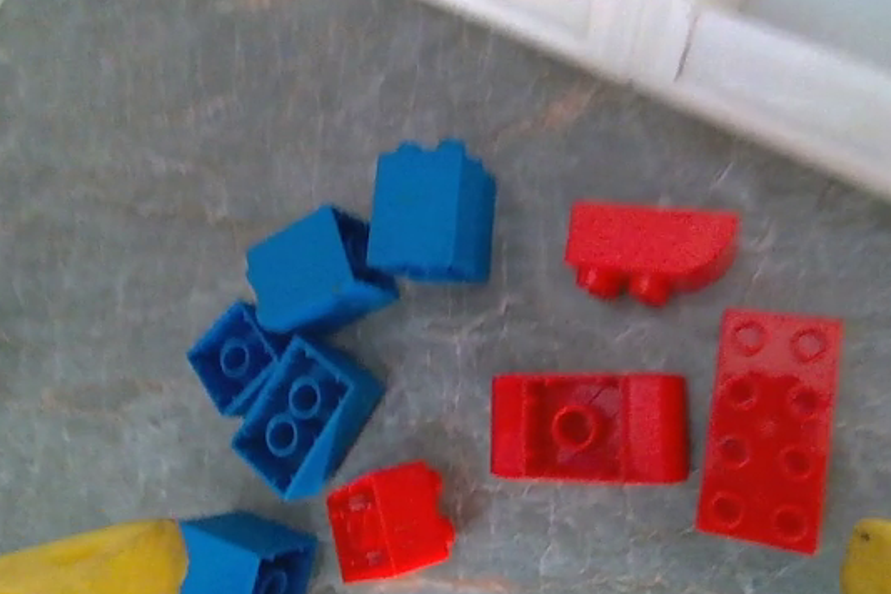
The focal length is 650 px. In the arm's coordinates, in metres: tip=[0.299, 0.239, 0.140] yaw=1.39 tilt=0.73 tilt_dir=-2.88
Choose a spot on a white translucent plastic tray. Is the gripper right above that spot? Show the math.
White translucent plastic tray: pixel (863, 40)
Where the gripper would land: (654, 489)
Offset right in the picture ~ 0.072 m
Offset up in the picture ~ 0.136 m
Picture right, in the arm's axes = (cos(yaw), sin(yaw)) = (cos(1.39), sin(1.39)) = (0.180, 0.984)
Picture up, in the arm's axes = (-sin(yaw), cos(yaw)) = (-0.984, 0.180)
Move = offset right * picture right + offset up * picture up = 0.072 * (0.180, 0.984) + 0.136 * (-0.984, 0.180) = (-0.121, 0.095) m
New position = tip + move = (0.299, 0.239) + (-0.121, 0.095) = (0.178, 0.334) m
Distance to move = sqrt((-0.121)**2 + 0.095**2) = 0.154 m
Lined up (within 0.02 m)? 0.154 >= 0.02, so no
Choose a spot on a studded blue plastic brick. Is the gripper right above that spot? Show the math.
Studded blue plastic brick: pixel (251, 563)
Where the gripper would land: (654, 489)
Offset right in the picture ~ -0.128 m
Offset up in the picture ~ -0.025 m
Picture right, in the arm's axes = (cos(yaw), sin(yaw)) = (cos(1.39), sin(1.39)) = (0.180, 0.984)
Picture up, in the arm's axes = (-sin(yaw), cos(yaw)) = (-0.984, 0.180)
Move = offset right * picture right + offset up * picture up = -0.128 * (0.180, 0.984) + (-0.025) * (-0.984, 0.180) = (0.002, -0.130) m
New position = tip + move = (0.299, 0.239) + (0.002, -0.130) = (0.301, 0.109) m
Distance to move = sqrt(0.002**2 + (-0.130)**2) = 0.130 m
Lined up (within 0.02 m)? 0.130 >= 0.02, so no
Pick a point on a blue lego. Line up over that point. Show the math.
Blue lego: pixel (311, 277)
Where the gripper would land: (654, 489)
Offset right in the picture ~ -0.108 m
Offset up in the picture ~ 0.070 m
Picture right, in the arm's axes = (cos(yaw), sin(yaw)) = (cos(1.39), sin(1.39)) = (0.180, 0.984)
Picture up, in the arm's axes = (-sin(yaw), cos(yaw)) = (-0.984, 0.180)
Move = offset right * picture right + offset up * picture up = -0.108 * (0.180, 0.984) + 0.070 * (-0.984, 0.180) = (-0.088, -0.094) m
New position = tip + move = (0.299, 0.239) + (-0.088, -0.094) = (0.211, 0.145) m
Distance to move = sqrt((-0.088)**2 + (-0.094)**2) = 0.129 m
Lined up before moving (within 0.02 m)? 0.129 >= 0.02, so no
